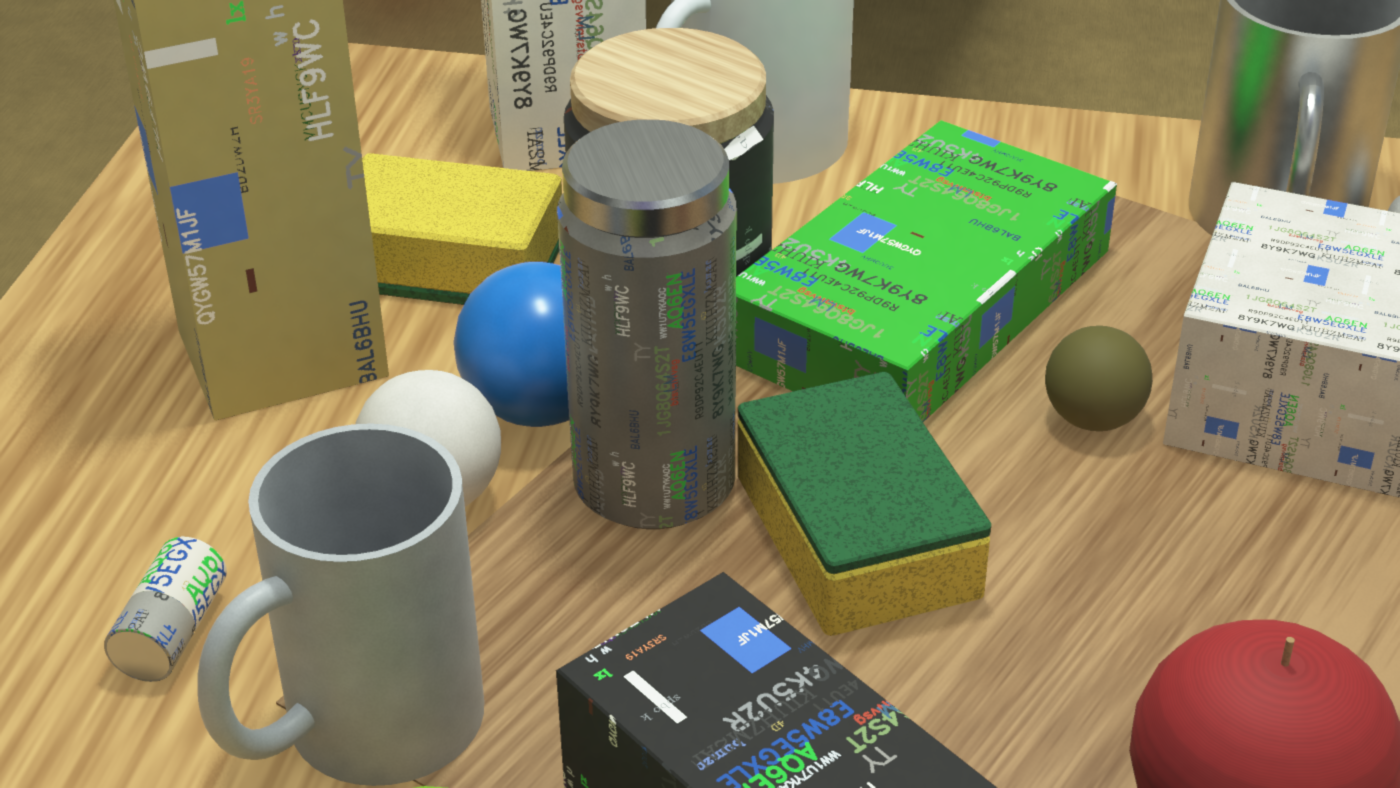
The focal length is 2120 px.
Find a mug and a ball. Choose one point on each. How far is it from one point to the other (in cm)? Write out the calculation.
Mug: pixel (357, 615), depth ~ 66.8 cm
Ball: pixel (1098, 378), depth ~ 83.5 cm
Difference in the image plane ~ 27.6 cm
Depth difference = 83.5 - 66.8 = 16.7 cm
Straight-line distance = sqrt(difference in the image plane**2 + depth difference**2) = sqrt(27.6**2 + 16.7**2) = 32.3 cm
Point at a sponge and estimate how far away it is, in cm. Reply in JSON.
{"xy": [455, 224], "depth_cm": 92.5}
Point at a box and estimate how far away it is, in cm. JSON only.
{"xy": [922, 268], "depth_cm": 89.0}
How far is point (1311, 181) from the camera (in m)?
0.90
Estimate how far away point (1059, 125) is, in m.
1.06
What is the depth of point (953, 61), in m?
2.46
